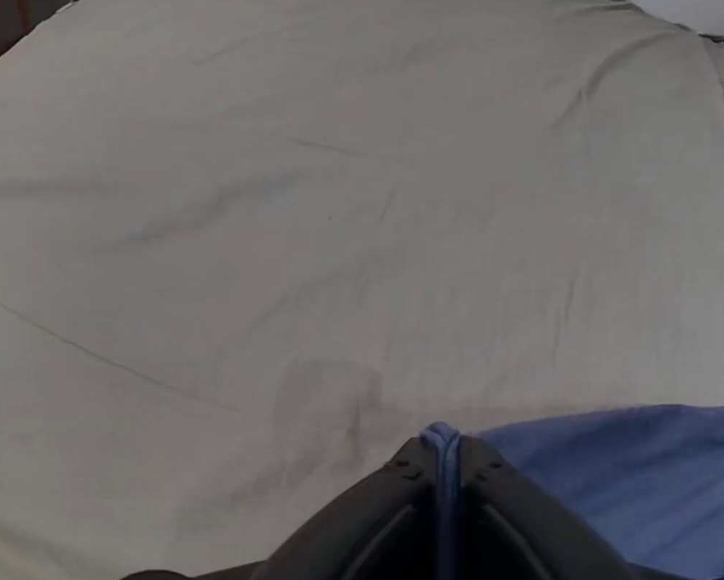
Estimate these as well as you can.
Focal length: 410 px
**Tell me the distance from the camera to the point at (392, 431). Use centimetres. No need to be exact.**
21 cm

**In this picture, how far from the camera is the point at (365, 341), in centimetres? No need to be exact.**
24 cm

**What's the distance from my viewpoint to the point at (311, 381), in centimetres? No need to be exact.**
23 cm

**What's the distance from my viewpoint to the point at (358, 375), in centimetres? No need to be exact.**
23 cm

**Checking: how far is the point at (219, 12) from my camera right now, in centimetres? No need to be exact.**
51 cm

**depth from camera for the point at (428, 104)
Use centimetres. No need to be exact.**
37 cm

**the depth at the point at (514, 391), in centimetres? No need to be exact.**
22 cm

